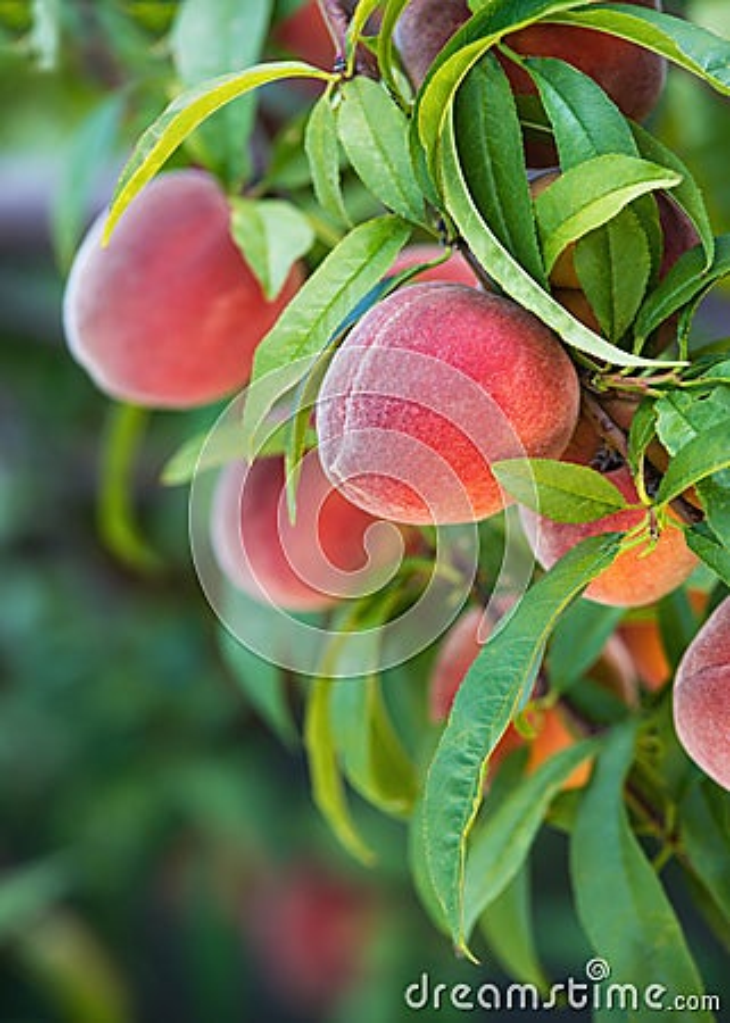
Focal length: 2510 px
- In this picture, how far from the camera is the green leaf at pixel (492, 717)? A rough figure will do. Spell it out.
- six hundred fifty-five millimetres
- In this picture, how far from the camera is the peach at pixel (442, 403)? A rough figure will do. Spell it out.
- six hundred seventy-six millimetres
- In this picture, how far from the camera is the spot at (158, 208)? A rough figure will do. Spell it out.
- nine hundred seven millimetres
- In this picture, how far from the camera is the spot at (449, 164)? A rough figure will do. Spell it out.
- six hundred eighty-two millimetres
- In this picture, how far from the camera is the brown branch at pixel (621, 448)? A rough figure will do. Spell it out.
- six hundred ninety-six millimetres
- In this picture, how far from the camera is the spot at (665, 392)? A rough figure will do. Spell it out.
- six hundred seventy-five millimetres
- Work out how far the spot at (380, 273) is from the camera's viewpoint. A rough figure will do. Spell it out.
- six hundred ninety-nine millimetres
